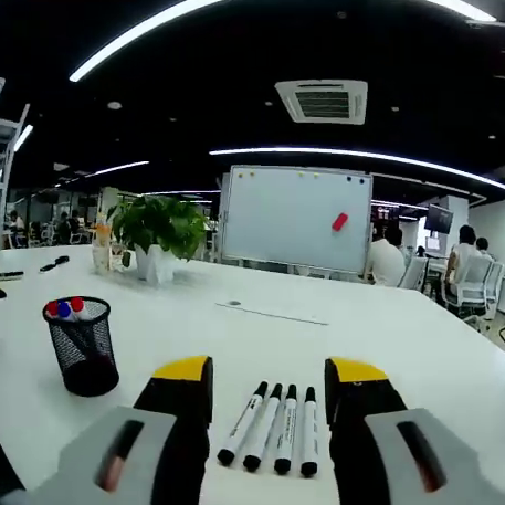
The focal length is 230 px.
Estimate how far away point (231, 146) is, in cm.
410.0
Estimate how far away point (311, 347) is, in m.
0.39
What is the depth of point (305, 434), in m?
0.18
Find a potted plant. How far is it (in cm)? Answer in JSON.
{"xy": [158, 227], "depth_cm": 67.5}
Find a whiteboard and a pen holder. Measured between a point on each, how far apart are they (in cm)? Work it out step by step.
Whiteboard: at (283, 210), depth ≈ 140.0 cm
Pen holder: at (82, 343), depth ≈ 17.3 cm
Offset across the image ≈ 47.9 cm
Depth offset = 140.0 - 17.3 = 122.7 cm
Straight-line distance = sqrt(offset across the image^2 + depth offset^2) = sqrt(47.9^2 + 122.7^2) = 131.7 cm
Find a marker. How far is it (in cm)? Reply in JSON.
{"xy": [237, 437], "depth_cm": 16.7}
